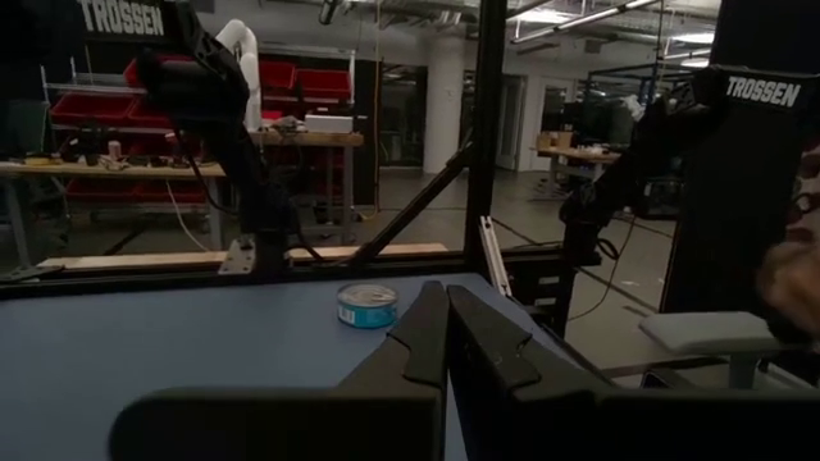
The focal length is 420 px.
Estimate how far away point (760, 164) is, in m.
1.694
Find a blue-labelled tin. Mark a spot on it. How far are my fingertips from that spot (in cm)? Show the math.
Where the fingertips would meet: pixel (451, 306), depth ≈ 11.0 cm
Blue-labelled tin: pixel (368, 300), depth ≈ 56.7 cm
Ahead = object depth − fingertip depth = 56.7 − 11.0 = 45.7 cm
Right of the fingertips ≈ -7.1 cm
Down from the fingertips ≈ 7.1 cm
Distance = √(ahead² + right² + down²) = √(45.7² + (-7.1)² + 7.1²) = 46.8 cm
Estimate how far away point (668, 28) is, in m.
4.801
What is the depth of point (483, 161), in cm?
71.6
